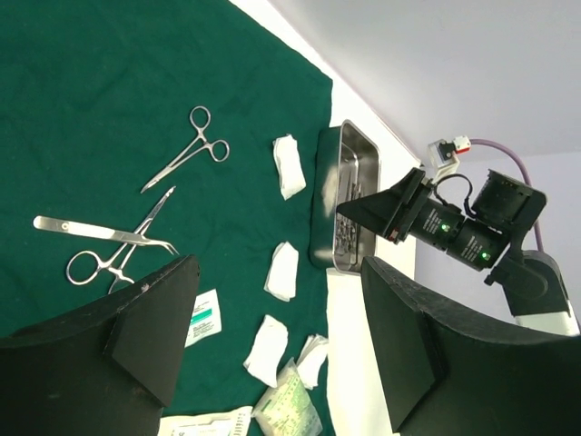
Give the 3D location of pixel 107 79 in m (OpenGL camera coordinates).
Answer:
(-0.160, 0.124, -0.304)

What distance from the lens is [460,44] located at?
50.9cm

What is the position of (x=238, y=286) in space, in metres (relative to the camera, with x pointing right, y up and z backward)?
(-0.065, -0.075, -0.420)

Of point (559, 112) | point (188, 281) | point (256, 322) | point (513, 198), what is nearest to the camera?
point (188, 281)

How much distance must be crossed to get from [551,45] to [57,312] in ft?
2.15

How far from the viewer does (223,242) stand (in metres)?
0.40

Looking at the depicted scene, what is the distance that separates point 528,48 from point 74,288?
0.63m

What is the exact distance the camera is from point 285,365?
472mm

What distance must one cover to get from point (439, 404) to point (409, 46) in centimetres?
56.6

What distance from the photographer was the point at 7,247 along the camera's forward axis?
248mm

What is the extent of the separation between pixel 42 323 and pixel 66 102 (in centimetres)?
26.2

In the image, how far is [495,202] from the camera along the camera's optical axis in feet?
1.29

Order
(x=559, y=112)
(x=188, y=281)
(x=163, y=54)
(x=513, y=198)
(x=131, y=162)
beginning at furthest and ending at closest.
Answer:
(x=559, y=112)
(x=513, y=198)
(x=163, y=54)
(x=131, y=162)
(x=188, y=281)

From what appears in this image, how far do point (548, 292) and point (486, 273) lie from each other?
48.3 cm

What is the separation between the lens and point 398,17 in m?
0.48

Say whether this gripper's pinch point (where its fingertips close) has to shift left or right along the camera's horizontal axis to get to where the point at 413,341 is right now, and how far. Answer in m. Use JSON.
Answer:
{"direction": "right", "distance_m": 0.036}

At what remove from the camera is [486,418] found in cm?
6.0

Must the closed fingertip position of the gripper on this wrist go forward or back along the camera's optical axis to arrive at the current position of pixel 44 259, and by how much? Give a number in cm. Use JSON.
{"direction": "forward", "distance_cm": 11.5}

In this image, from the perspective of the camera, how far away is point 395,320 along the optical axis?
0.343ft

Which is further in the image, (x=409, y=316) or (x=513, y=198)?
(x=513, y=198)

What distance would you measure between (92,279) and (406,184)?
1.188 feet

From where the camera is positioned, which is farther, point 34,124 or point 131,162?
point 131,162

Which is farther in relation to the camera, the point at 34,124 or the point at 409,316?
the point at 34,124

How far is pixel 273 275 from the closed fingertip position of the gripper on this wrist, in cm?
31.8

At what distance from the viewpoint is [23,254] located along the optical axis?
254mm

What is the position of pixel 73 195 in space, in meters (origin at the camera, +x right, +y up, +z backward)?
(-0.176, 0.022, -0.282)

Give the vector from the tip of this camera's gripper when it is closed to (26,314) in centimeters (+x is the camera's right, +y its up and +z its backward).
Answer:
(-18.7, -5.0, -10.5)
